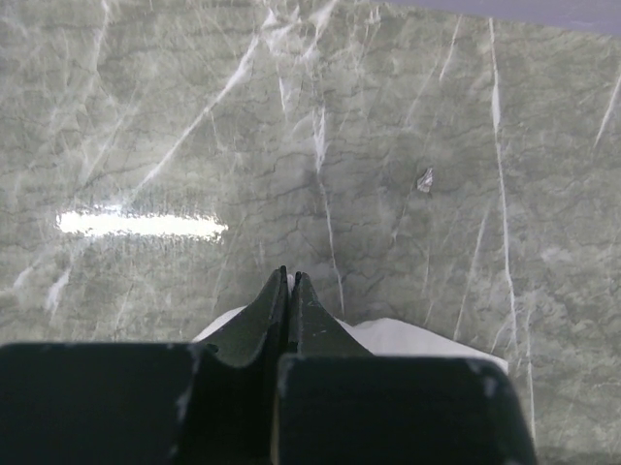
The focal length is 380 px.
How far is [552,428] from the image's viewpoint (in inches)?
8.72

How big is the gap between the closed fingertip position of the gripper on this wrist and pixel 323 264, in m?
0.048

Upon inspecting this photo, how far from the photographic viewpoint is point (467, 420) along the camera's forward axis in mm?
30

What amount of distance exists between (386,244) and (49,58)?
18.3 centimetres

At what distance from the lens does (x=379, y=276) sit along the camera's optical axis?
200 mm

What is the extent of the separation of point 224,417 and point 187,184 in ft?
0.490

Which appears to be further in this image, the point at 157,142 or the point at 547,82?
the point at 547,82

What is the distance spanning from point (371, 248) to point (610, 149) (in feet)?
0.509

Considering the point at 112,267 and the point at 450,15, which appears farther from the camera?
the point at 450,15

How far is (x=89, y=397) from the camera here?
3.1 cm

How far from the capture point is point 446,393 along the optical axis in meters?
0.031

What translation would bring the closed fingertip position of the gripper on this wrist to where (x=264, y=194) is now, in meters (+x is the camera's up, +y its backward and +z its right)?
(0.038, -0.040, -0.016)

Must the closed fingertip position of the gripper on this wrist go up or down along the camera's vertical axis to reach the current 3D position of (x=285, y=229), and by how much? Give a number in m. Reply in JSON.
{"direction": "up", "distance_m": 0.021}

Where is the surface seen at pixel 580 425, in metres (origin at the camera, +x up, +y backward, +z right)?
(-0.114, -0.224, 0.162)

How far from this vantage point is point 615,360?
0.226 meters

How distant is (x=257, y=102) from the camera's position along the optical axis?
186mm

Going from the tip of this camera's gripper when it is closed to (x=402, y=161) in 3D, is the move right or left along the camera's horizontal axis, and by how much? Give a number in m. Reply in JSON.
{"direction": "right", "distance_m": 0.055}

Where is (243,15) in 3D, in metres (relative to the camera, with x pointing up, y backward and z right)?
(0.107, -0.183, -0.032)

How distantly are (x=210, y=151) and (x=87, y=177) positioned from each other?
0.189 ft

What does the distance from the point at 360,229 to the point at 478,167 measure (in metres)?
0.075

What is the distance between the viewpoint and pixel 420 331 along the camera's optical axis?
0.672 feet

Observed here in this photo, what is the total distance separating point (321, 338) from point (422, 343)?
0.460 ft

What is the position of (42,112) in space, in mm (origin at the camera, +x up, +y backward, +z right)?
(56, -172, -122)

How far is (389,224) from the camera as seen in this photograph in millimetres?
200
